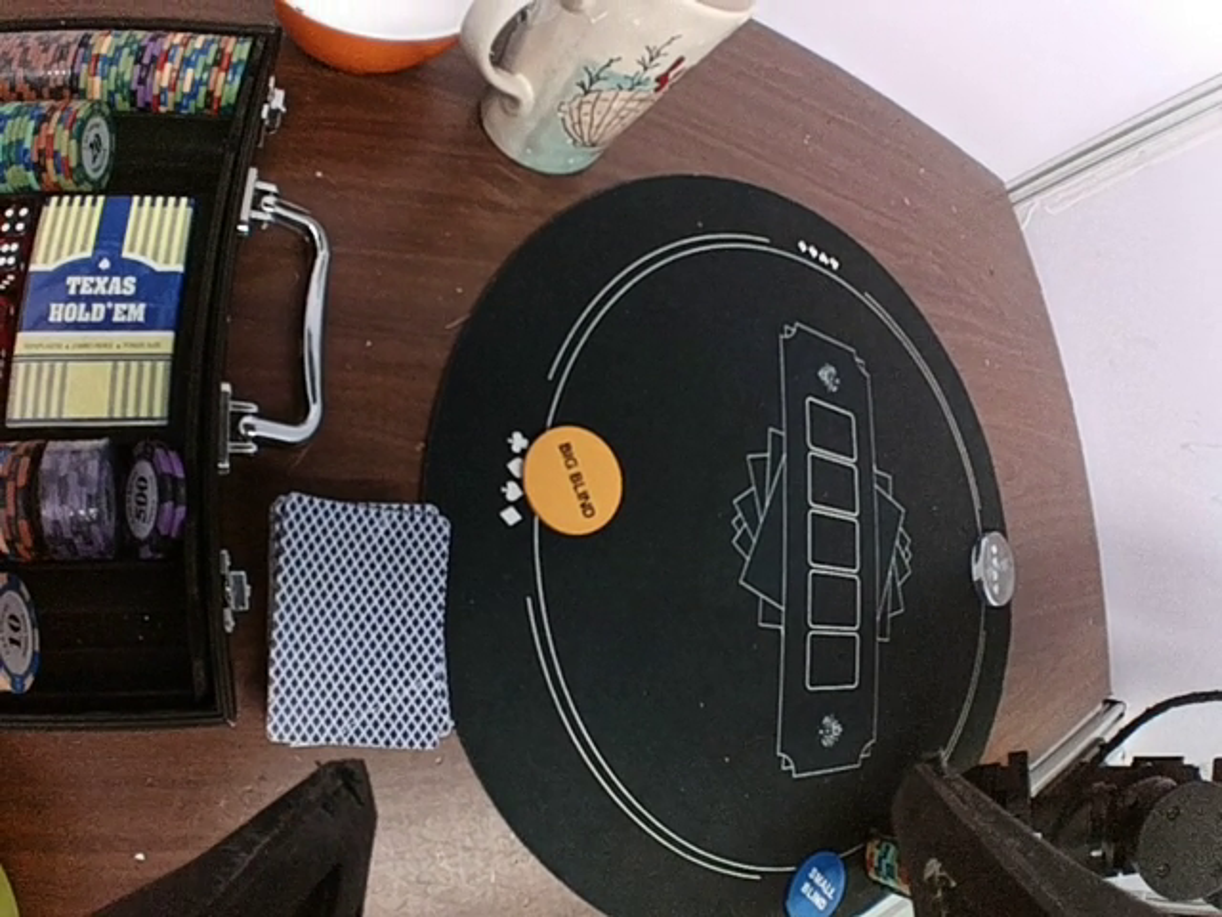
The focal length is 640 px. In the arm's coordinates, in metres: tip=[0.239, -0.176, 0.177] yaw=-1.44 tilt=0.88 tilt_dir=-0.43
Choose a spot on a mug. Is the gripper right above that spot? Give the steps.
Mug: pixel (583, 67)
Where the gripper would land: (426, 718)
Gap right in the picture ≈ 0.023 m
Gap up in the picture ≈ 0.263 m
Picture right, in the arm's axes = (cos(yaw), sin(yaw)) = (cos(-1.44), sin(-1.44)) = (0.130, -0.991)
Picture up, in the arm's axes = (-sin(yaw), cos(yaw)) = (0.991, 0.130)
Move = gap right * picture right + gap up * picture up = 0.023 * (0.130, -0.991) + 0.263 * (0.991, 0.130) = (0.264, 0.011) m
New position = tip + move = (0.239, -0.176) + (0.264, 0.011) = (0.503, -0.165) m
Distance to move = sqrt(0.264^2 + 0.011^2) = 0.264 m
Lined up (within 0.02 m)? 0.264 >= 0.02, so no
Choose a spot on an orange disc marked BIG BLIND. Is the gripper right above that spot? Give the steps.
Orange disc marked BIG BLIND: pixel (569, 476)
Where the gripper would land: (426, 718)
Gap right in the picture ≈ 0.065 m
Gap up in the picture ≈ 0.103 m
Picture right, in the arm's axes = (cos(yaw), sin(yaw)) = (cos(-1.44), sin(-1.44)) = (0.130, -0.991)
Picture up, in the arm's axes = (-sin(yaw), cos(yaw)) = (0.991, 0.130)
Move = gap right * picture right + gap up * picture up = 0.065 * (0.130, -0.991) + 0.103 * (0.991, 0.130) = (0.111, -0.051) m
New position = tip + move = (0.239, -0.176) + (0.111, -0.051) = (0.350, -0.227) m
Distance to move = sqrt(0.111^2 + (-0.051)^2) = 0.122 m
Lined up (within 0.02 m)? 0.122 >= 0.02, so no
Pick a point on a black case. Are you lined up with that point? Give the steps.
Black case: pixel (134, 629)
Where the gripper would land: (426, 718)
Gap right in the picture ≈ -0.109 m
Gap up in the picture ≈ 0.021 m
Picture right, in the arm's axes = (cos(yaw), sin(yaw)) = (cos(-1.44), sin(-1.44)) = (0.130, -0.991)
Picture up, in the arm's axes = (-sin(yaw), cos(yaw)) = (0.991, 0.130)
Move = gap right * picture right + gap up * picture up = -0.109 * (0.130, -0.991) + 0.021 * (0.991, 0.130) = (0.007, 0.111) m
New position = tip + move = (0.239, -0.176) + (0.007, 0.111) = (0.246, -0.065) m
Distance to move = sqrt(0.007^2 + 0.111^2) = 0.111 m
Lined up (within 0.02 m)? 0.111 >= 0.02, so no
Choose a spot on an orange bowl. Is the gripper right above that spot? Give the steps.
Orange bowl: pixel (358, 37)
Where the gripper would land: (426, 718)
Gap right in the picture ≈ -0.075 m
Gap up in the picture ≈ 0.267 m
Picture right, in the arm's axes = (cos(yaw), sin(yaw)) = (cos(-1.44), sin(-1.44)) = (0.130, -0.991)
Picture up, in the arm's axes = (-sin(yaw), cos(yaw)) = (0.991, 0.130)
Move = gap right * picture right + gap up * picture up = -0.075 * (0.130, -0.991) + 0.267 * (0.991, 0.130) = (0.255, 0.109) m
New position = tip + move = (0.239, -0.176) + (0.255, 0.109) = (0.494, -0.067) m
Distance to move = sqrt(0.255^2 + 0.109^2) = 0.277 m
Lined up (within 0.02 m)? 0.277 >= 0.02, so no
